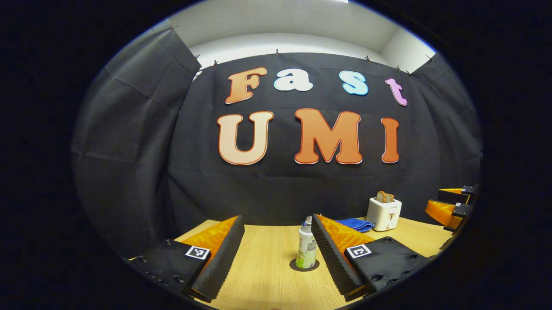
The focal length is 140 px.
farther object (the spot at (376, 237) | the bottle @ (306, 248))	the spot at (376, 237)
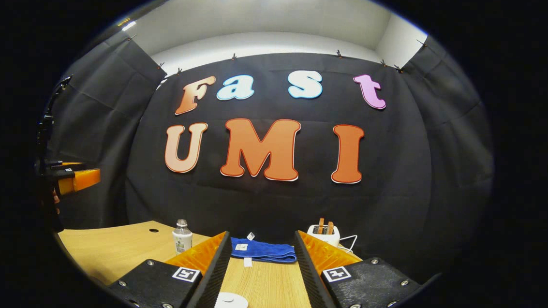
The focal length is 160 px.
farther object (the spot at (227, 177) | the blue towel @ (264, 250))	the spot at (227, 177)
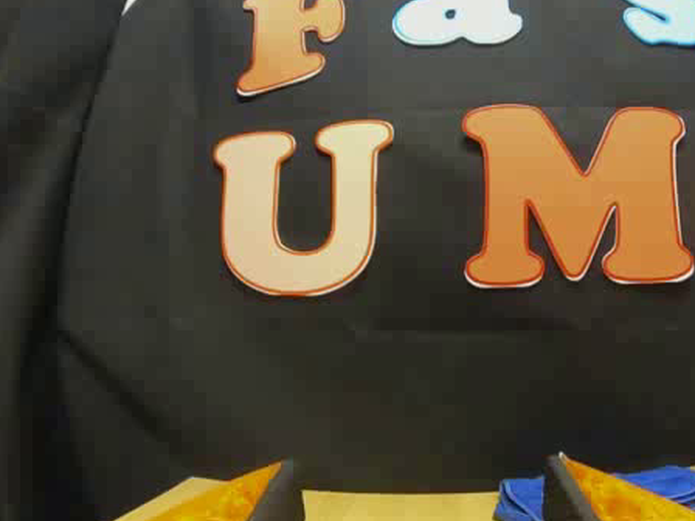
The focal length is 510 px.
farther object (the spot at (374, 475) | the crumpled blue cloth @ (684, 489))	the spot at (374, 475)
